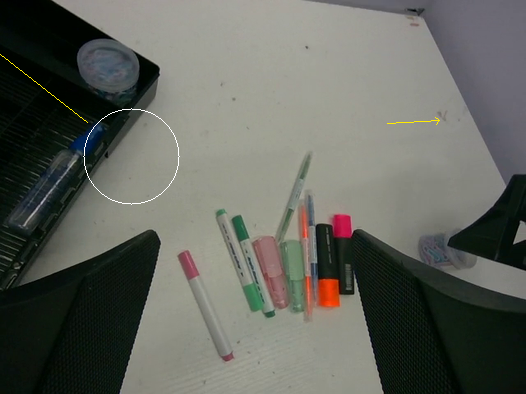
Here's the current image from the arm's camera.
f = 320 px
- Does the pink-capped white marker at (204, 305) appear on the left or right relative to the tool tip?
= left
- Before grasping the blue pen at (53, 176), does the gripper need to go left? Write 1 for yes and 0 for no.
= 1
